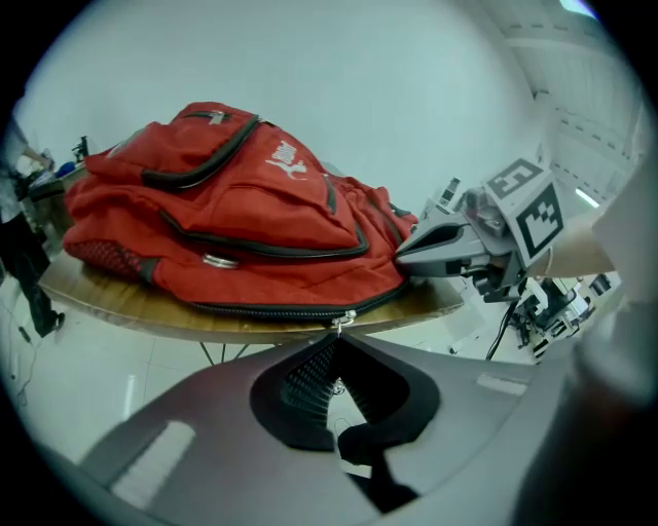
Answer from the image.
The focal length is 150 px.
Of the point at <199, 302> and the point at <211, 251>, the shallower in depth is the point at <199, 302>.
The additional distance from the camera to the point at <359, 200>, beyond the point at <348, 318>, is 17.4 cm.
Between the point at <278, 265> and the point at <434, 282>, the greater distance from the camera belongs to the point at <434, 282>.
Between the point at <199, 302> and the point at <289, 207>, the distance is 10.3 cm.
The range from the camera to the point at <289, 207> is 13.1 cm.
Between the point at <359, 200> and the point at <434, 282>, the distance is 21.1 cm.
